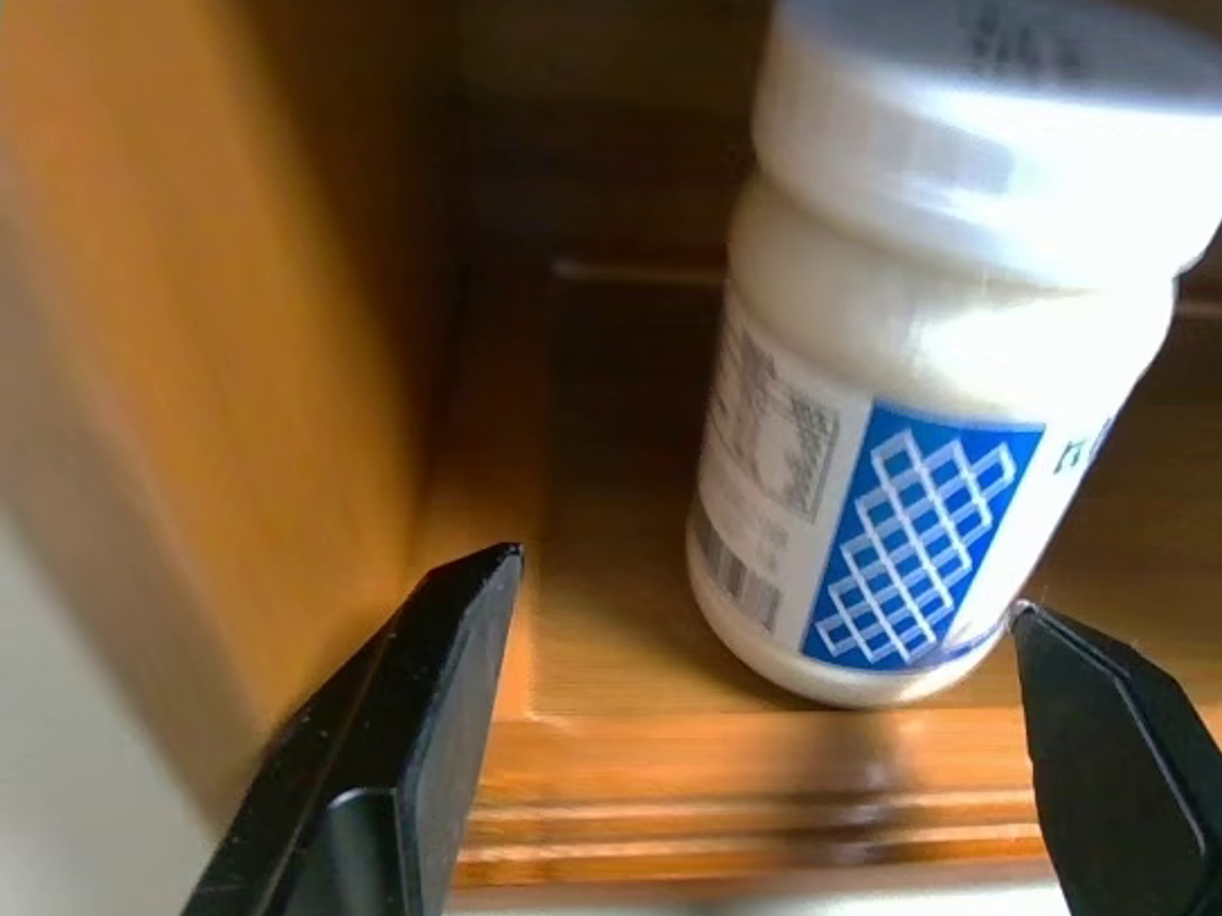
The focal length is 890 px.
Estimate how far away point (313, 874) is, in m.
0.064
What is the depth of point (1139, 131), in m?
0.076
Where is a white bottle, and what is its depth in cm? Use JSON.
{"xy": [998, 169], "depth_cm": 7.7}
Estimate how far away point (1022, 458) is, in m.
0.099
